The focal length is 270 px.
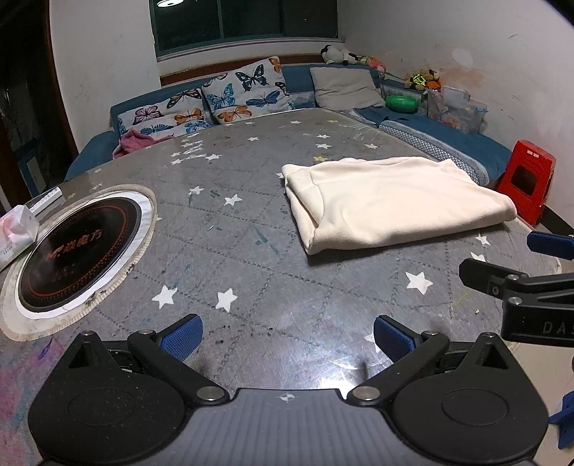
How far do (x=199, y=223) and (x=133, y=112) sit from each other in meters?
1.686

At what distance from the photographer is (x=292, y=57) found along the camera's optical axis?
75.66 inches

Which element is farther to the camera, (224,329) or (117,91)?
(117,91)

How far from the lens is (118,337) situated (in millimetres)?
186

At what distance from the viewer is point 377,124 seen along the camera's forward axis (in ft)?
5.178

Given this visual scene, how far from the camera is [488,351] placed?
0.075 meters

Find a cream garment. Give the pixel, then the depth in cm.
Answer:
[395, 201], 26.2 cm

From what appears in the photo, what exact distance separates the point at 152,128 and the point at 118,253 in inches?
60.32

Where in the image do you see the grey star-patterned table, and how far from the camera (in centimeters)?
(251, 251), 25.4 centimeters

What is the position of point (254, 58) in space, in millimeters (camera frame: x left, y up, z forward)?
(314, 1767, 1947)

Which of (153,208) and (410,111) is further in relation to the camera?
(410,111)

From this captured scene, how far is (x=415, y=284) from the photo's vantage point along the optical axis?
21.2 cm

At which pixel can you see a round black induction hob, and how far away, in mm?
(79, 251), 280 mm

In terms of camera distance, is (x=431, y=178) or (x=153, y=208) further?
(x=153, y=208)

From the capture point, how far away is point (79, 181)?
0.458 meters

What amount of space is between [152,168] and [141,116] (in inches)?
55.19

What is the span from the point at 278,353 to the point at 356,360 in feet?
0.179

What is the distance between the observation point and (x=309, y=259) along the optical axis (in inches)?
9.54

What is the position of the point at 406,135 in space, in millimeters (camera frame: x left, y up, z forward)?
(-717, 716, 1404)

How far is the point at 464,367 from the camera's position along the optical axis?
2.48 inches

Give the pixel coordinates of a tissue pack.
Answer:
(18, 233)
